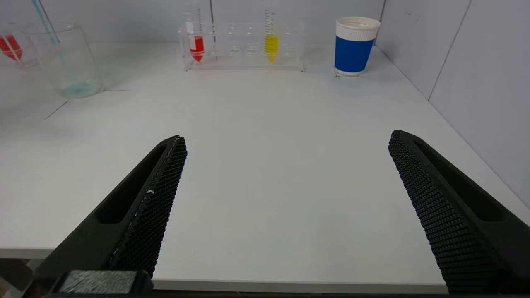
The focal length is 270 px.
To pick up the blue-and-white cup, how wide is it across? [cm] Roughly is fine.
6 centimeters
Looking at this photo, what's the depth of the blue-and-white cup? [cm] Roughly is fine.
45 centimeters
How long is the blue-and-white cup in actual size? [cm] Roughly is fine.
11 centimeters
